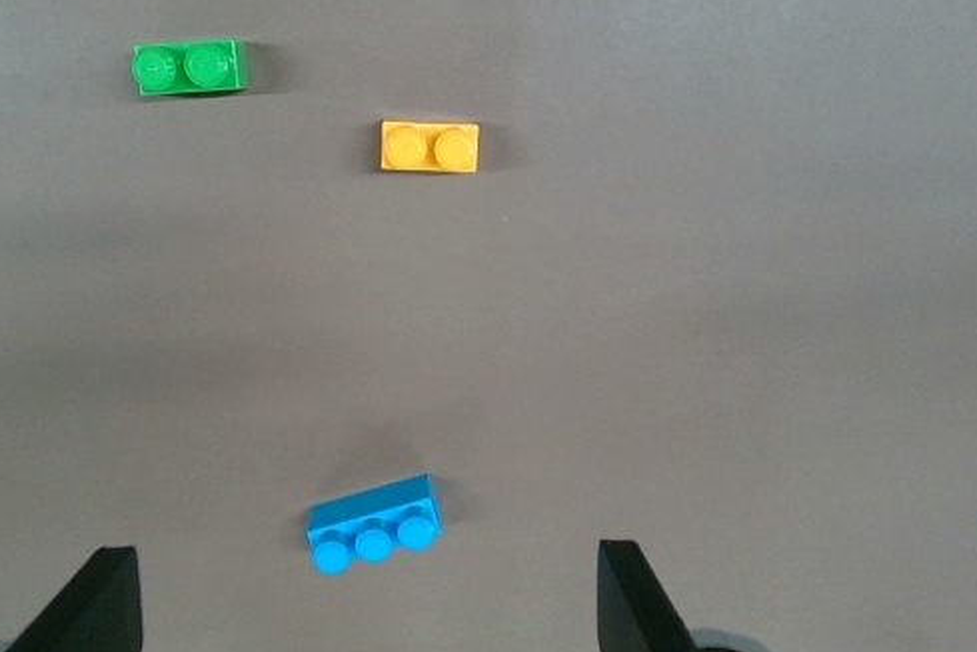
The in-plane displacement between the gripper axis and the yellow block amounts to 0.004m right and 0.108m up.
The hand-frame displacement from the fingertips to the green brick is 0.132m left, 0.156m up and 0.324m forward.
